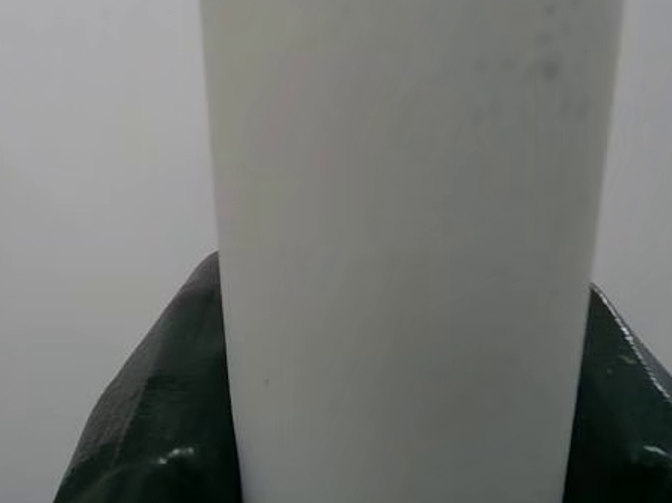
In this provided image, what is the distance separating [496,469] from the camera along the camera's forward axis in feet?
0.19

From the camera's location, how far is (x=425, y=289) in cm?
5.5

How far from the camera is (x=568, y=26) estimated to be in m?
0.06

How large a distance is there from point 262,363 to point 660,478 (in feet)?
0.12

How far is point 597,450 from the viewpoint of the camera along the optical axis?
0.06m

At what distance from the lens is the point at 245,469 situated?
0.206ft

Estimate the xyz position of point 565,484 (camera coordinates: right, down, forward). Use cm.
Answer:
(2.3, 2.3, 6.2)

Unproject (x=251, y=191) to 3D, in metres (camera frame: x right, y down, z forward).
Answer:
(-0.008, -0.006, 0.057)

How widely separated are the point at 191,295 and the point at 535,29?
0.05 metres

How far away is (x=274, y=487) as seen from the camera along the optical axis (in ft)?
0.20

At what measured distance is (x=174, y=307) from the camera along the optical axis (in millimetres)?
72

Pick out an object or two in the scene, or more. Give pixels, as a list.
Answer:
- leg (416,239)

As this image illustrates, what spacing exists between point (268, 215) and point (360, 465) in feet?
0.08

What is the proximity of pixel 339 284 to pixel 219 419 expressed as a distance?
0.060 ft

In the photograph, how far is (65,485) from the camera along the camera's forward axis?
5.8 cm
